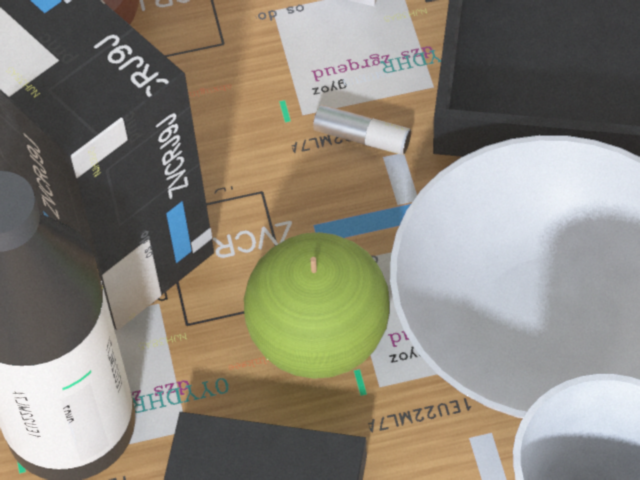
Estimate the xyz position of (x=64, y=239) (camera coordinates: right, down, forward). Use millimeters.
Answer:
(-106, 0, 796)

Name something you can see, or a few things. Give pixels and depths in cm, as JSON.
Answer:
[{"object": "battery", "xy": [362, 129], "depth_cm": 99.5}]

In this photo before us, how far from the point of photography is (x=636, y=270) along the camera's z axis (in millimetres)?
948

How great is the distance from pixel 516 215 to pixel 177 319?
17.8 centimetres

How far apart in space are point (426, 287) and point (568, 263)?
0.254ft

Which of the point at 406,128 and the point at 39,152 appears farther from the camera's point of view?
the point at 406,128

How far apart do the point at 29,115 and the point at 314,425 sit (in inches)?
8.22

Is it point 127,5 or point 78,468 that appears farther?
point 127,5

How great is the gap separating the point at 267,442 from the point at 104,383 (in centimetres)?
8.5

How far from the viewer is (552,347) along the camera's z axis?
0.933 metres

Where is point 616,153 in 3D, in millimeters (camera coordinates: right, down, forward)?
(146, -43, 943)

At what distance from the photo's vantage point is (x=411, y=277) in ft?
3.036

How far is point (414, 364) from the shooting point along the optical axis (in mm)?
936

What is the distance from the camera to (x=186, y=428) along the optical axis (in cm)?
89.7

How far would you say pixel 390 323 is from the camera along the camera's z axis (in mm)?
949

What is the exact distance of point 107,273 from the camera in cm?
90.8

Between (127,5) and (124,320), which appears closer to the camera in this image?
(124,320)

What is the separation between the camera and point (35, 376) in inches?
32.23
